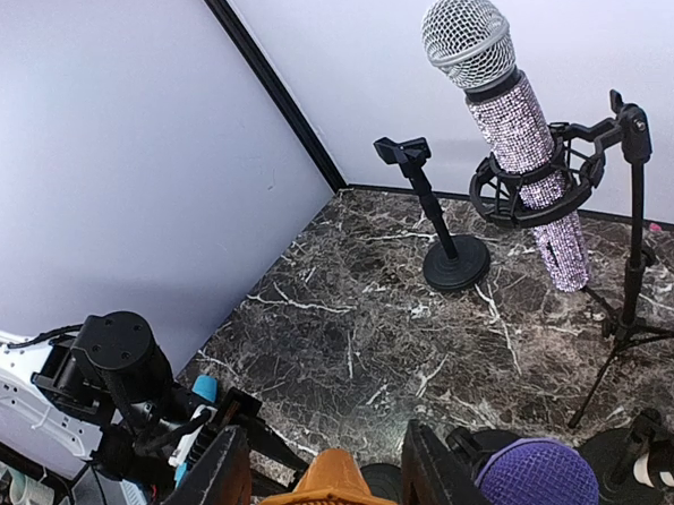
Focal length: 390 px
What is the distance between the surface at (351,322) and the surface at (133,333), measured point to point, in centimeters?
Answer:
40.2 centimeters or so.
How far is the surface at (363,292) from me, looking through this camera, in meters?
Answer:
It's 0.660 meters away.
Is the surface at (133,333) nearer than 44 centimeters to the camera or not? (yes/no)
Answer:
Yes.
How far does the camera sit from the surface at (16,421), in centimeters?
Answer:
Roughly 56.0 centimeters from the viewpoint.
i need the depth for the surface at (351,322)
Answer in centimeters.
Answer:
Around 62.6 centimeters.
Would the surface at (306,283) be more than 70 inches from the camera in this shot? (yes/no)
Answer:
No.
